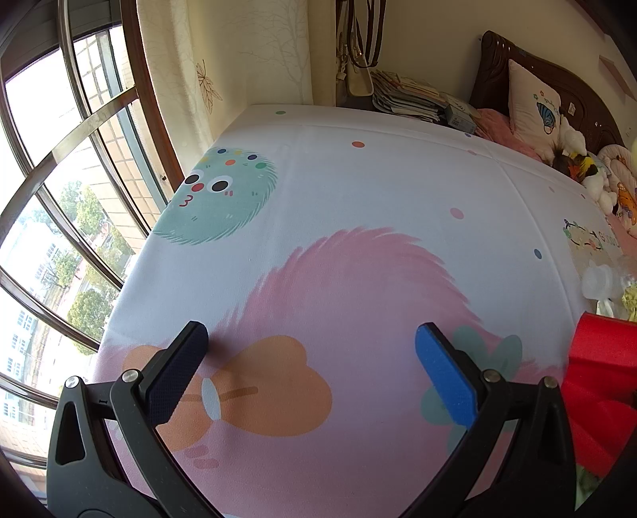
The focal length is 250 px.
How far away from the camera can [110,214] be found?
0.398 meters

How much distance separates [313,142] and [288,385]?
209 mm

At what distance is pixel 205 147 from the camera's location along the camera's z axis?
227 millimetres

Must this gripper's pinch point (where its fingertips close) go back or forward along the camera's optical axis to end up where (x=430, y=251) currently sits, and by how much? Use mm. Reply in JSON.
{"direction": "forward", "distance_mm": 24}

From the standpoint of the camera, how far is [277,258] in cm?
14.4

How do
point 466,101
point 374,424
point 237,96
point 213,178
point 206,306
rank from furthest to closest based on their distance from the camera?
point 466,101
point 237,96
point 213,178
point 206,306
point 374,424

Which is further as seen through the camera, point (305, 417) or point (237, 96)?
point (237, 96)

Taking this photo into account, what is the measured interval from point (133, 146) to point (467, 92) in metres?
1.237

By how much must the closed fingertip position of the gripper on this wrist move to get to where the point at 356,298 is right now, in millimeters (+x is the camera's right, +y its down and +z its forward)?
(20, -15, 3)

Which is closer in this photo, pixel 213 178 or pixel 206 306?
pixel 206 306

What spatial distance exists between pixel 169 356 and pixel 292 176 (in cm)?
15.7

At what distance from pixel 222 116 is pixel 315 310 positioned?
0.859ft

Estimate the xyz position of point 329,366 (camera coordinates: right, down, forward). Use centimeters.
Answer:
(0.6, 5.3, 11.1)

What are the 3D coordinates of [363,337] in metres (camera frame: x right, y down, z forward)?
(0.023, 0.041, 0.120)

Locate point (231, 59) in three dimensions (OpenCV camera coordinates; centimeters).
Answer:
(-10.1, -23.4, 20.2)

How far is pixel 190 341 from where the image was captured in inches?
3.55

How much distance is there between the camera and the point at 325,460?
0.084 metres

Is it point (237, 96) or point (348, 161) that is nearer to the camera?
point (348, 161)

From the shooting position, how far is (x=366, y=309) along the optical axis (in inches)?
5.07

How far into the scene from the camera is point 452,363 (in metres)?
0.076

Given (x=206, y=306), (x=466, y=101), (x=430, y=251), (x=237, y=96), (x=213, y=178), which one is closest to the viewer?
(x=206, y=306)

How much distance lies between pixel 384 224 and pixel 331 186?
2.02 inches

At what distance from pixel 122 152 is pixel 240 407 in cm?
47.2

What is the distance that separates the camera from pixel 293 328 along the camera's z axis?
0.398ft

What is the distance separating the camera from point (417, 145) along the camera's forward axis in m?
0.233

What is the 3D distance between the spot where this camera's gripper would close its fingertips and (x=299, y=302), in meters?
0.017

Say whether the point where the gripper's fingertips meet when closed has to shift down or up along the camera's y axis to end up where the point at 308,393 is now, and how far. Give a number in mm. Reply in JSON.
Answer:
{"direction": "down", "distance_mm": 27}
